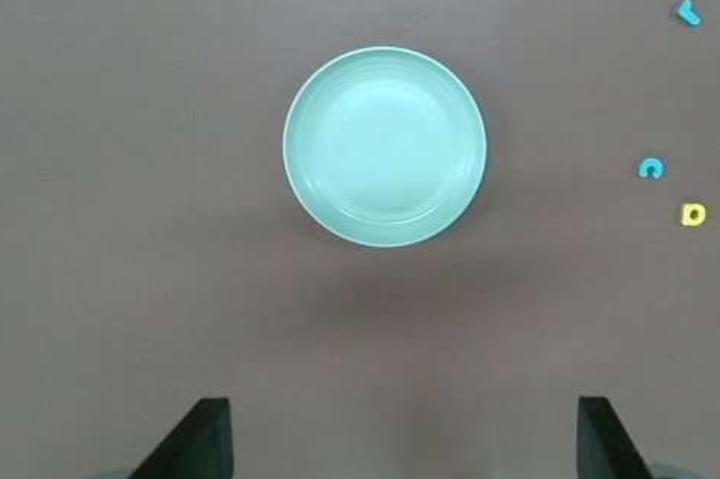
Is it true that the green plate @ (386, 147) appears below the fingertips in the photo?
No.
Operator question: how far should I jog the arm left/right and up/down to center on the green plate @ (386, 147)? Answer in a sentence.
Depth aside, aligning with the green plate @ (386, 147) needs a move of 4.7 cm to the left and 6.5 cm up.
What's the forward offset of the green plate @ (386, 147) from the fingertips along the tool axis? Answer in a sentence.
The along-axis distance from the fingertips to the green plate @ (386, 147) works out to 42.9 cm.
